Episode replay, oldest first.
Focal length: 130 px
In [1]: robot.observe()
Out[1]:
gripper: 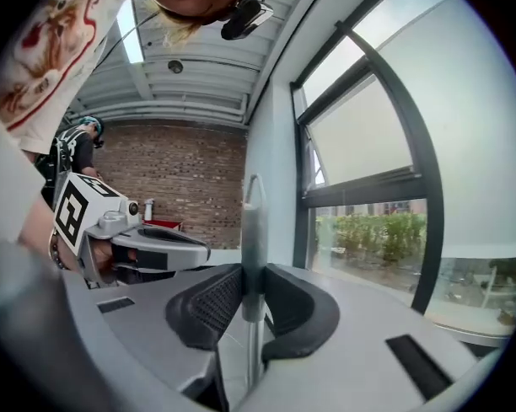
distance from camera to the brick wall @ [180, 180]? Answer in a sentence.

The distance from the camera to the brick wall @ [180, 180] is 1.79 metres.

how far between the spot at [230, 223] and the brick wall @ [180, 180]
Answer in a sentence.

The distance separating the spot at [230, 223] and the brick wall @ [180, 180] is roughly 1.04 metres.

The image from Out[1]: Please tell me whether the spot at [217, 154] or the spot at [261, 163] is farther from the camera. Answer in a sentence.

Of the spot at [217, 154] and the spot at [261, 163], the one with the larger depth is the spot at [217, 154].

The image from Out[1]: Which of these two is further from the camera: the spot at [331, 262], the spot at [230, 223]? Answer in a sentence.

Of the spot at [331, 262] and the spot at [230, 223], the more distant from the viewpoint is the spot at [230, 223].

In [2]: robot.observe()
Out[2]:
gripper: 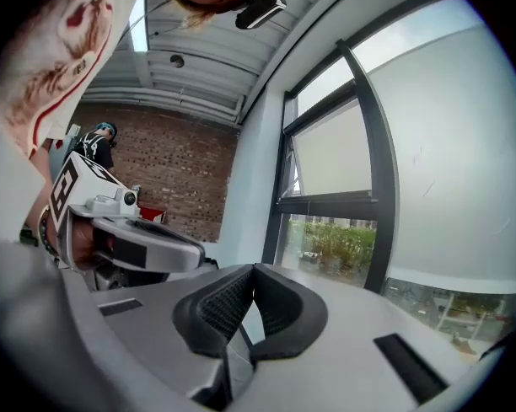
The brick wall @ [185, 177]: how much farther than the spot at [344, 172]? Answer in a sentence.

With the spot at [344, 172] set to zero depth, the brick wall @ [185, 177] sits at 1.17 metres.

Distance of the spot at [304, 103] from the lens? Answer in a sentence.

From the lens, the spot at [304, 103] is about 1.09 metres away.

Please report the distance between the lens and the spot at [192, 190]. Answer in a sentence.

Looking through the camera, the spot at [192, 190] is about 1.93 metres away.

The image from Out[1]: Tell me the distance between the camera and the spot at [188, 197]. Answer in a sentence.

The spot at [188, 197] lies at roughly 1.82 metres from the camera.

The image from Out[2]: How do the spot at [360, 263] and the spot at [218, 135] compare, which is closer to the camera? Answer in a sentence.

Between the spot at [360, 263] and the spot at [218, 135], the lens is nearest to the spot at [360, 263].

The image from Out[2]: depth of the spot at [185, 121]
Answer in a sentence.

From the look of it, the spot at [185, 121] is 1.81 metres from the camera.

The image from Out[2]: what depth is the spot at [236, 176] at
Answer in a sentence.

The spot at [236, 176] has a depth from the camera of 1.76 metres.

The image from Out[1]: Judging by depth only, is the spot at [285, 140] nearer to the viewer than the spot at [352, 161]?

no

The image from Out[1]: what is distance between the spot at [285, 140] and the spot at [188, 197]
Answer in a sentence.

The segment joining the spot at [285, 140] and the spot at [188, 197] has a length of 1.60 metres.

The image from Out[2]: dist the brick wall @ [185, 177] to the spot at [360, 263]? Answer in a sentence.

The actual distance between the brick wall @ [185, 177] and the spot at [360, 263] is close to 2.31 metres.

